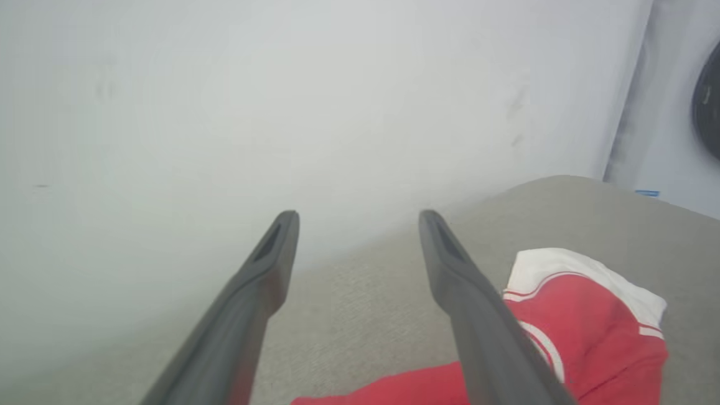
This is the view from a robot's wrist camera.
Give the 3D distance separating point (294, 127) and point (549, 215). Report lengths in cm. No need to be exact.

41 centimetres

how much further back is point (459, 168) compared to point (317, 135)
Report lengths in cm. No need to be exact.

15 centimetres

distance from camera to point (686, 305)? Report lengths in cm. No need to be exact.

28 centimetres

Which has the larger distance to the camera, point (549, 215) or point (615, 400)?

Point (549, 215)

50 centimetres: is point (597, 374) farther than that from the camera?

No

Need depth of point (294, 127) from the camera. Report lengths in cm. No need to be exact.

45 centimetres

